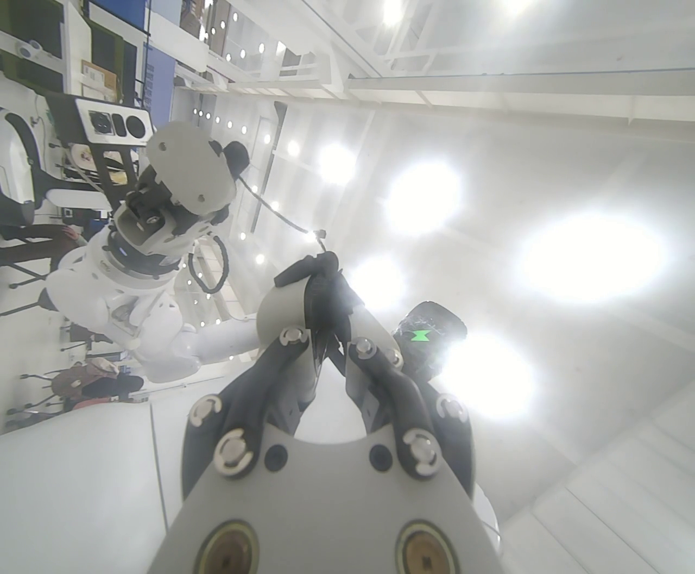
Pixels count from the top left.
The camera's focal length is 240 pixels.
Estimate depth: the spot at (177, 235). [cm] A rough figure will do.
20 centimeters
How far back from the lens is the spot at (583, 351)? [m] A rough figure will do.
2.80 meters
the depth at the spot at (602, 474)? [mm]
2734 millimeters
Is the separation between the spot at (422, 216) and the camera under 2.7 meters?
no
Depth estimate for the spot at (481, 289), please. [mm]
3267 millimeters
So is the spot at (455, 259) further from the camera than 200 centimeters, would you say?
yes
